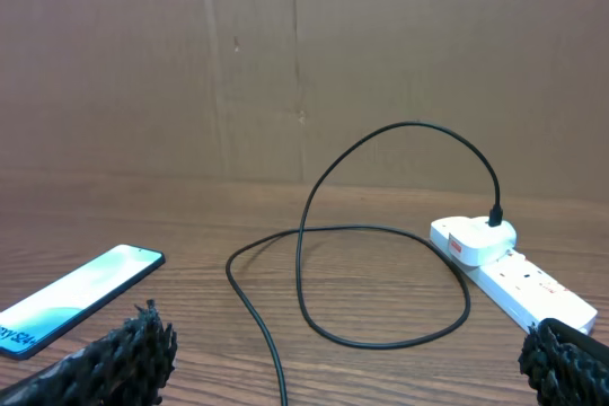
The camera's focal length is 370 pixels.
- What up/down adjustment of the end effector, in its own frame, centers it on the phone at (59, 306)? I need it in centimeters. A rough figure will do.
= 17 down
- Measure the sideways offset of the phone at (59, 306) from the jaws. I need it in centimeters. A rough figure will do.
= 29 to the left
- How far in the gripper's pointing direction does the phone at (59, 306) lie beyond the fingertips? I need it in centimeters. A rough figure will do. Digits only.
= 21
